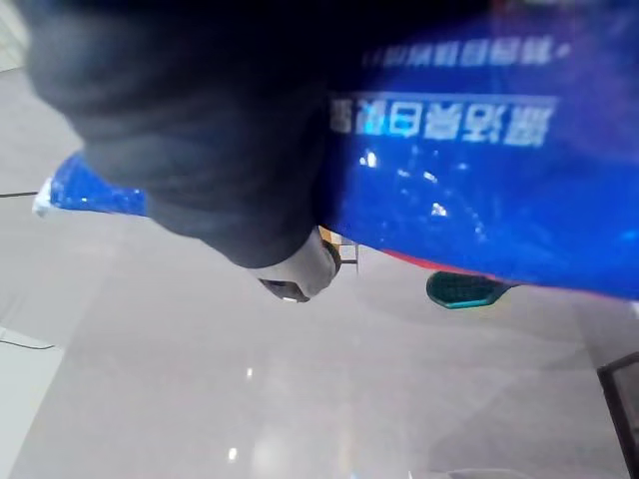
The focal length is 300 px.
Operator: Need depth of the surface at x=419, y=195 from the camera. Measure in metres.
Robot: 0.070 metres.
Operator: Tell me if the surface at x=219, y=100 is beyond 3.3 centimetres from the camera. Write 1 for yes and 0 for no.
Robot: 1
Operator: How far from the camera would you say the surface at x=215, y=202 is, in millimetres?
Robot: 65 millimetres.
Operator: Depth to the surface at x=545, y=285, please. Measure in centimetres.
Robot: 6.7 centimetres.
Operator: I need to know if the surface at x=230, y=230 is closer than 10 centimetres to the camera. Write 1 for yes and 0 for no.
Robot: 1
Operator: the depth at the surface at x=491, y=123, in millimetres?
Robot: 57 millimetres.
